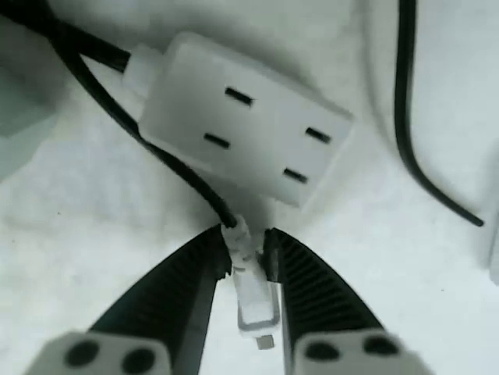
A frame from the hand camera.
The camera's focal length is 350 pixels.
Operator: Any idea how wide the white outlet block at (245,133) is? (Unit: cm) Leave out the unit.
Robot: 3.2
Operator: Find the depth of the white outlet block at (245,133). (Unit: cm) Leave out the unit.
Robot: 9.7
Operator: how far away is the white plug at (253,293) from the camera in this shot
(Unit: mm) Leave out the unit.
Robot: 125
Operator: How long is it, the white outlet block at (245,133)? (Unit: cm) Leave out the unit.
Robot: 5.4
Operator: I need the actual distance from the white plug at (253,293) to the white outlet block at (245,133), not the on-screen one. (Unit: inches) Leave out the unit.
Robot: 2.3
